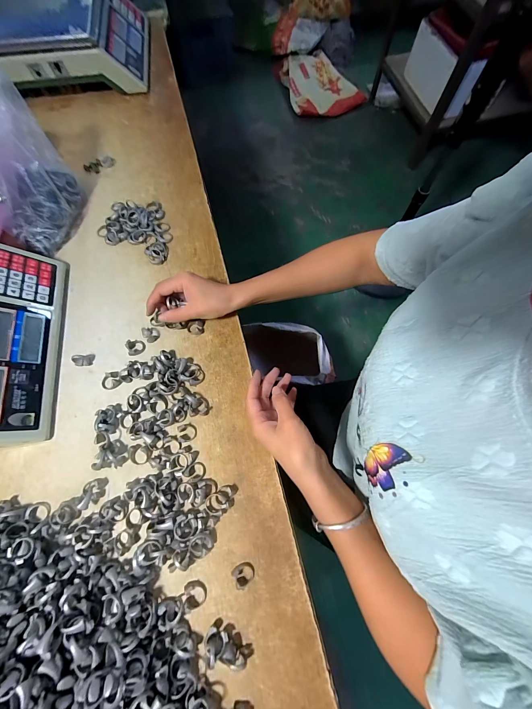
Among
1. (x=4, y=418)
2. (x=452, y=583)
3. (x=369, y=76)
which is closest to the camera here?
(x=452, y=583)

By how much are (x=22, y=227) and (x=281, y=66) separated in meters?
2.240

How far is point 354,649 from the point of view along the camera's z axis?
0.908 meters

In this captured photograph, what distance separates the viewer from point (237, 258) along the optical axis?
138.3 centimetres

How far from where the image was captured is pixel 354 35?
1797 millimetres

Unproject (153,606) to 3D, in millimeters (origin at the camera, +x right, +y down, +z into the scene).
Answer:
(-121, 272, 308)

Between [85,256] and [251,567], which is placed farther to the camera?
[85,256]

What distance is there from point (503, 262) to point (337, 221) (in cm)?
161.2

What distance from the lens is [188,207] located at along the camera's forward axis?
513 mm

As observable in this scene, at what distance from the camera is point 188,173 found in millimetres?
533

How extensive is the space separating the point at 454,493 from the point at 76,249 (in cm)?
59.9

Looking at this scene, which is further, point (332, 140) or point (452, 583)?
point (332, 140)

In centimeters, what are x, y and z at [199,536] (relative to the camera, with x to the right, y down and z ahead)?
(-7.6, 20.8, 32.5)

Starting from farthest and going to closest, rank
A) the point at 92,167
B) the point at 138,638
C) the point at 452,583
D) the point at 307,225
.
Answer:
the point at 307,225, the point at 92,167, the point at 138,638, the point at 452,583

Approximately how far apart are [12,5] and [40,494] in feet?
3.215

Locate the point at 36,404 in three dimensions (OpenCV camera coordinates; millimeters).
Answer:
(-300, 66, 372)

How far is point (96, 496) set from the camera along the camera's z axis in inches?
13.68

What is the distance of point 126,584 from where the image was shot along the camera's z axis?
0.996 ft

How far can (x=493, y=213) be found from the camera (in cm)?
22.8

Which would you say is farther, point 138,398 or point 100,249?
point 100,249

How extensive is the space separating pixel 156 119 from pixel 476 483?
2.617ft

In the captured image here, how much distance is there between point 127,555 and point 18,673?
109mm

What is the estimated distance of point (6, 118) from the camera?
1.346ft
